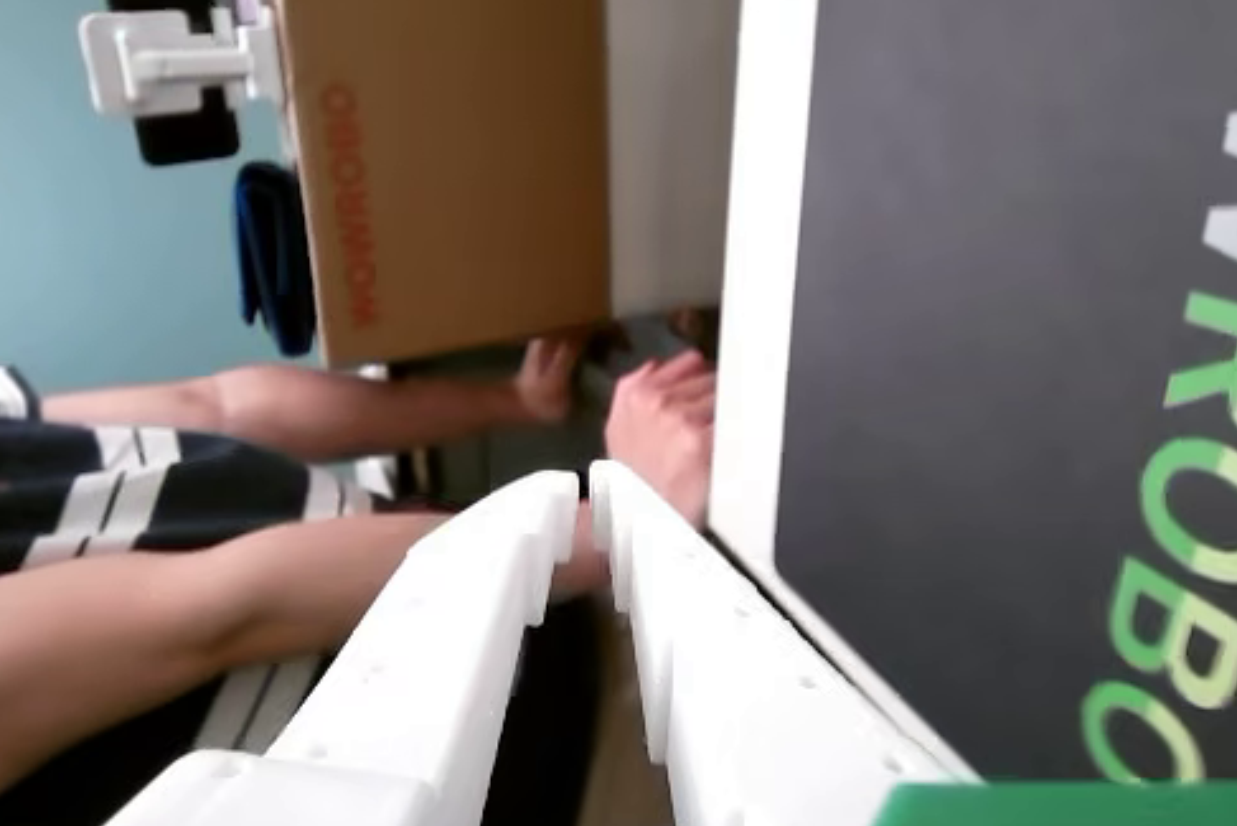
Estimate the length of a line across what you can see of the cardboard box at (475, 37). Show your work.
Real size ≈ 26.3 cm
Edges: (286, 43), (604, 34)
Size in pixels = √((604 - 286)² + (43 - 34)²) = 318 px
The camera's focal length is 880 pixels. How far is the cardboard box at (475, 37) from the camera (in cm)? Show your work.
Depth = focal length · real size / size in pixels = 880 · 26.3 / 318 = 72.8 cm
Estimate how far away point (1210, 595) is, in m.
0.246
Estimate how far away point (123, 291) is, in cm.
253.7
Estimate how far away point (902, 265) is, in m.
0.352
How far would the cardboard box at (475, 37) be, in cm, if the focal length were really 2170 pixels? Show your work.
Depth = focal length · real size / size in pixels = 2170 · 26.3 / 318 = 179.5 cm
